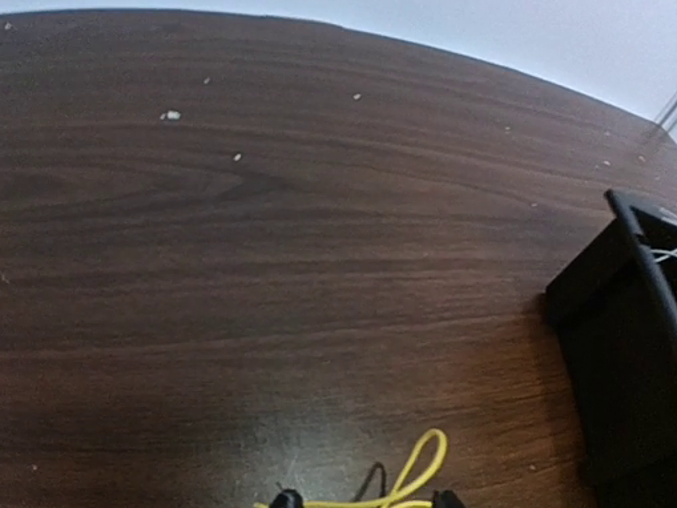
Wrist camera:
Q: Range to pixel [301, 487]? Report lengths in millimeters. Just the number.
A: 148
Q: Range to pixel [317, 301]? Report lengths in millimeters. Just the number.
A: 202
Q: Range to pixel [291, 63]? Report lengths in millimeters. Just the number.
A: 333
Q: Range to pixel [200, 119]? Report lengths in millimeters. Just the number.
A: 260
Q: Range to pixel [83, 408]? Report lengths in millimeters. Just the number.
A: 141
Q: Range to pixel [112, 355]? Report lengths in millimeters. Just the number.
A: 158
